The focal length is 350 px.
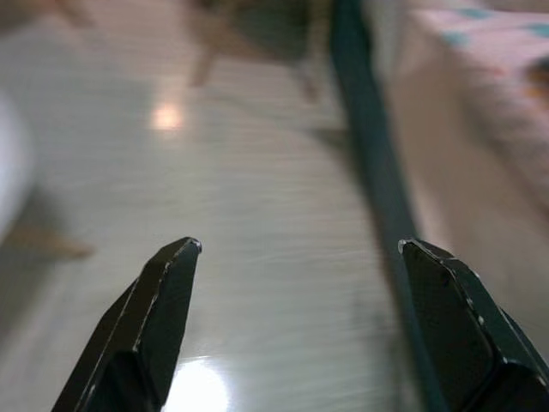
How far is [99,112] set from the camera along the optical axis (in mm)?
833

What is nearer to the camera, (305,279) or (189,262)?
(189,262)

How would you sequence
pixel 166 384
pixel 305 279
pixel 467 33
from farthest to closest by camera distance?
pixel 305 279 → pixel 467 33 → pixel 166 384

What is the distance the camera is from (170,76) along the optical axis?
0.921 metres

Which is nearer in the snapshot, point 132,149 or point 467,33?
point 467,33

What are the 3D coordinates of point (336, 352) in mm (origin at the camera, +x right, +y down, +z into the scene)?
(131, 324, 769)

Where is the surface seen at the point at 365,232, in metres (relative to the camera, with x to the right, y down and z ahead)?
(0.223, 0.068, 0.884)

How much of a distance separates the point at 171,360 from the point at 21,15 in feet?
3.690

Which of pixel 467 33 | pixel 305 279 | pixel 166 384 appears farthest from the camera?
pixel 305 279

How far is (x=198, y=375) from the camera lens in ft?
2.088

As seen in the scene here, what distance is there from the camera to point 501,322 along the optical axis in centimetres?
7.1

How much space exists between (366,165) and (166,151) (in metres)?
0.521

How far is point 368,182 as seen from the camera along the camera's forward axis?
93.9 cm

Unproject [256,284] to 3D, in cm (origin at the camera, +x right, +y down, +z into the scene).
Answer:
(-4.7, 17.5, 77.4)

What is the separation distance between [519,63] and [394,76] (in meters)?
0.344

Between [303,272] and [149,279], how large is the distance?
74.5 cm

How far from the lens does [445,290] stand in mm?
83

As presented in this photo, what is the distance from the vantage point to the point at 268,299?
77.0 centimetres

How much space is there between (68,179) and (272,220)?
473 mm

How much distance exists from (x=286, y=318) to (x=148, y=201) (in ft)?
1.340

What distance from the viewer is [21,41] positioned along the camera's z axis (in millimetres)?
842

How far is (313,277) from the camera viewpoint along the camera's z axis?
0.810m
